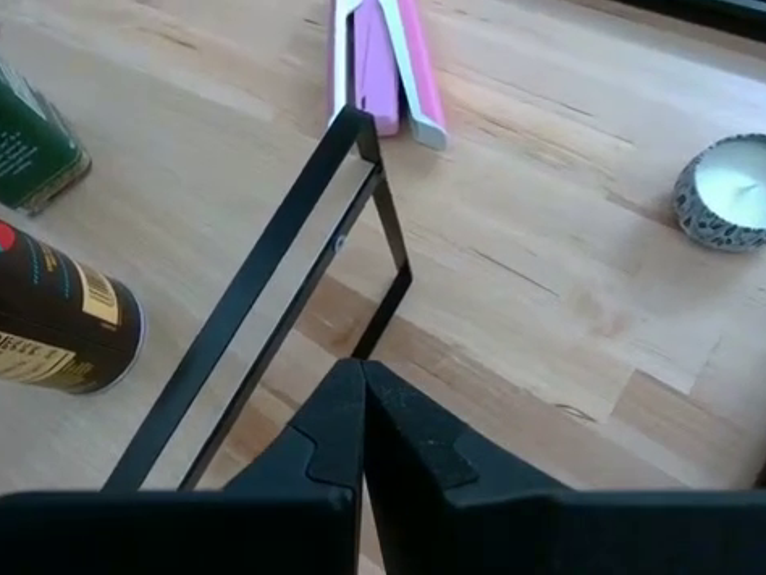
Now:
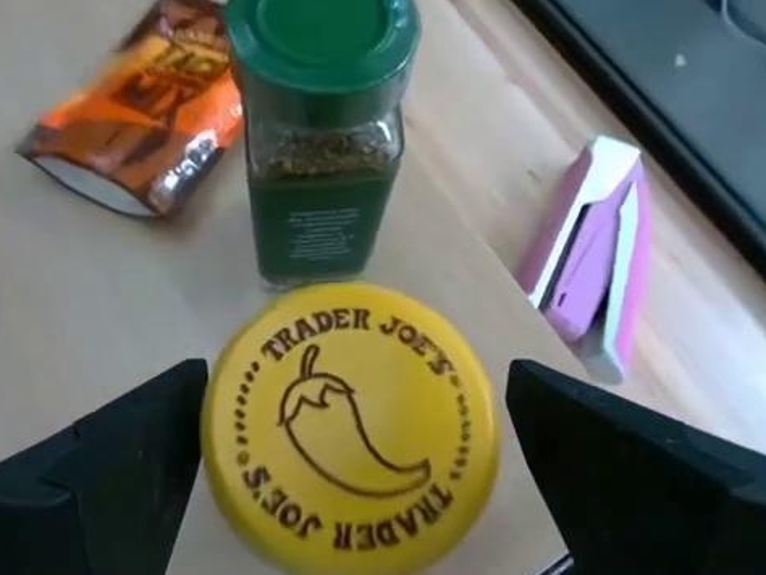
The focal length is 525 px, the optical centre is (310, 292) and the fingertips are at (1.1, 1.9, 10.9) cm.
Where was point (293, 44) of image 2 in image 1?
out of view
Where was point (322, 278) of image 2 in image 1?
[55, 184]
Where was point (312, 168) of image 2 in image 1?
out of view
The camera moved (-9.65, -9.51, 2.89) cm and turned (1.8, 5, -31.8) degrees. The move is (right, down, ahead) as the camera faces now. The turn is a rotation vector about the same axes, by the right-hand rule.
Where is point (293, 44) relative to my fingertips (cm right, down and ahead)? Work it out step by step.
Same point in image 1: out of view, so can't triangulate
Estimated depth ≈ 11.2 cm
Right of the camera = (x − centre x) × depth ÷ focal length = (293 − 310) × 11.2 ÷ 525 = -0.4 cm
Down from the camera = (y − centre y) × depth ÷ focal length = (44 − 292) × 11.2 ÷ 525 = -5.3 cm
Offset = (right, down, depth) − fingertips = (-0.4, -5.3, 11.2) − (1.1, 1.9, 10.9) = (-1.5, -7.2, 0.3) cm
Between the fingers? no
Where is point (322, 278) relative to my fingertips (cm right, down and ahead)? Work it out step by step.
Same point in image 1: (55, 184)
Lens distortion: small
Corrected for the turn = (55, 184) rotated by (-1.8, -5, 31.8) degrees = (97, 62)
Parallax in x = 97 − 322 = -225 px
Pixels from centre = 97 − 310 = -213 px
Depth = (focal length × move right − pixels from centre × move ahead) ÷ parallax = (525 × (-9.65) − (-213) × 2.89) ÷ (-225) = (-5066.25 − (-615.57)) ÷ (-225) = -4450.68 ÷ (-225) = 19.8 cm
Right of the camera = (x − centre x) × depth ÷ focal length = (322 − 310) × 19.8 ÷ 525 = 0.5 cm
Down from the camera = (y − centre y) × depth ÷ focal length = (278 − 292) × 19.8 ÷ 525 = -0.5 cm
Offset = (right, down, depth) − fingertips = (0.5, -0.5, 19.8) − (1.1, 1.9, 10.9) = (-0.6, -2.4, 8.9) cm
Between the fingers? no
